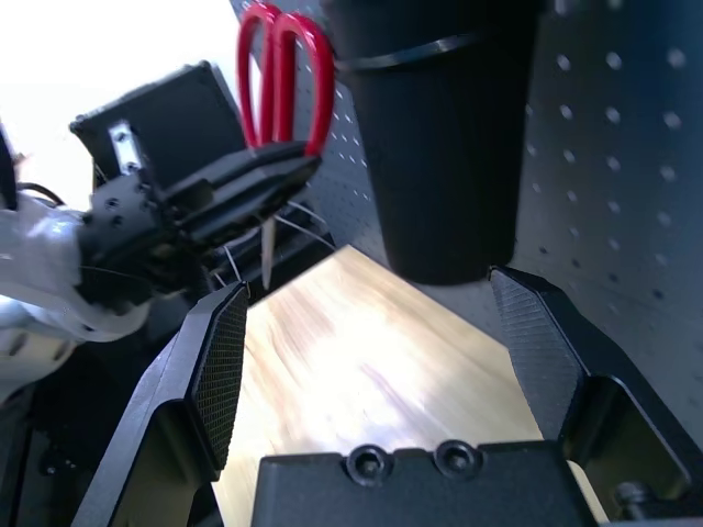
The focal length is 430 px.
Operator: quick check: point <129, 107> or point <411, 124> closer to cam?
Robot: Point <411, 124>
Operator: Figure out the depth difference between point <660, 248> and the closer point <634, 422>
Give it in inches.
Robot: ~5.0 inches
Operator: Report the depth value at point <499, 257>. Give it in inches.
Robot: ~7.1 inches
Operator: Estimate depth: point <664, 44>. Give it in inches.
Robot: ~6.1 inches
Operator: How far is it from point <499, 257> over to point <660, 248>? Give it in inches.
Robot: ~3.4 inches
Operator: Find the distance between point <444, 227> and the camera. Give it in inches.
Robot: ~6.6 inches
